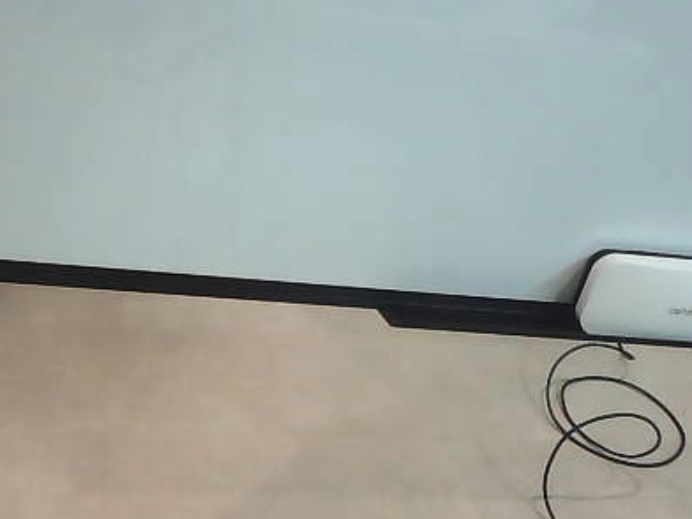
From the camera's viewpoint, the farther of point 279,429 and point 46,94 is point 279,429.
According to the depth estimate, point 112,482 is 124 cm from the camera.
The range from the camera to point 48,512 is 117 cm.
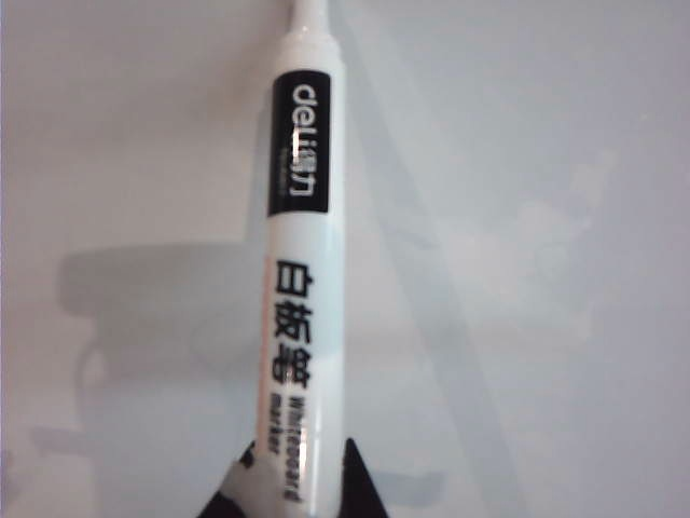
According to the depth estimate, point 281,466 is 8 cm from the camera.
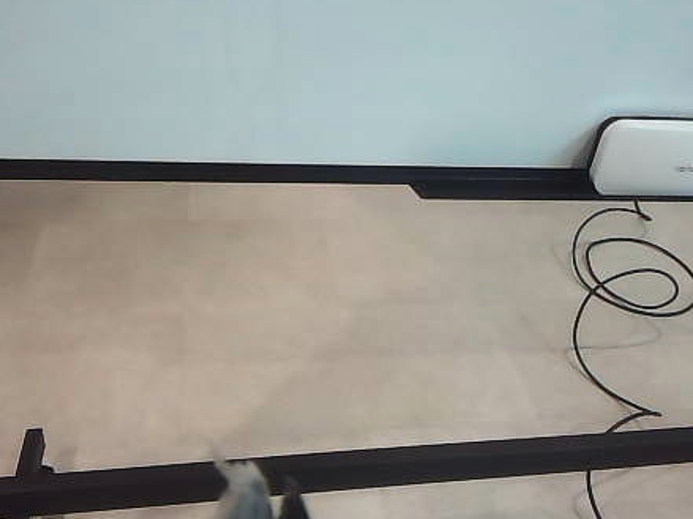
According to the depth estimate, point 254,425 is 120 cm from the camera.
